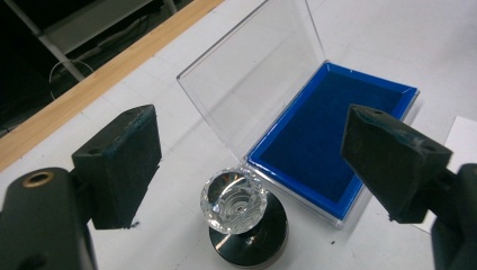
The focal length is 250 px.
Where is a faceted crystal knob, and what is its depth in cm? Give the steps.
Location: (234, 192)
Edges: (200, 200), (266, 200)
Size in pixels = 266 - 200 = 66 px
True size ≈ 3.4 cm
Depth = focal length * true size / size in pixels = 250 * 3.4 / 66 = 12.9 cm
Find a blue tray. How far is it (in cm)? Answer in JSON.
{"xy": [295, 154], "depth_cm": 19.2}
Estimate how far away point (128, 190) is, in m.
0.078
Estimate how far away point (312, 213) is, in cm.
17.6
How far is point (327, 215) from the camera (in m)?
0.163
